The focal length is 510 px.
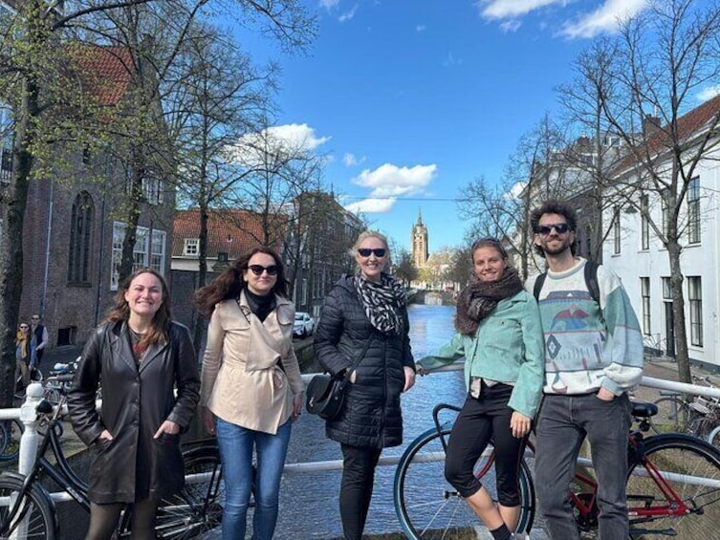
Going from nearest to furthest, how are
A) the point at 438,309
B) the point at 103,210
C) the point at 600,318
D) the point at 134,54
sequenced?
the point at 600,318 < the point at 134,54 < the point at 103,210 < the point at 438,309

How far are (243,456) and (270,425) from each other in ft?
0.72

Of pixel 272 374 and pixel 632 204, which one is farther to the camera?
pixel 632 204

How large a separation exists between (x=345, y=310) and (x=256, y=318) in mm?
508

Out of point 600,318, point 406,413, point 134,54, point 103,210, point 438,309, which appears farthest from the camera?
point 438,309

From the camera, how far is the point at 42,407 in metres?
2.99

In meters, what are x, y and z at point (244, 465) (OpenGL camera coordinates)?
(-0.64, -1.08, -2.83)

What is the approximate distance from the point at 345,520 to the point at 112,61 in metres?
16.1

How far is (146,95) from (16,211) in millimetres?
3682

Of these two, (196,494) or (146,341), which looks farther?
(196,494)

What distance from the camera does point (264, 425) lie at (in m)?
2.82

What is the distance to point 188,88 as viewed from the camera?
40.5 feet

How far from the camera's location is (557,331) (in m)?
2.70

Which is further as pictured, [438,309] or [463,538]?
[438,309]

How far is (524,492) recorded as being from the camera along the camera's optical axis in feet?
10.2

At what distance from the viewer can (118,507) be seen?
265 cm

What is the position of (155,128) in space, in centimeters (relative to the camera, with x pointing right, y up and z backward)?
(-325, 225, -818)

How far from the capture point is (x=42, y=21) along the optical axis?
6.39 metres

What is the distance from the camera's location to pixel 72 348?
20692mm

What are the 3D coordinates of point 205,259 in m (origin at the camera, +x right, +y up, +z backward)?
(-4.73, 0.32, -15.72)

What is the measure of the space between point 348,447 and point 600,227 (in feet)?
47.9

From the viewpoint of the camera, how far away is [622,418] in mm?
2649

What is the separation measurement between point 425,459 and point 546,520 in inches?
33.0
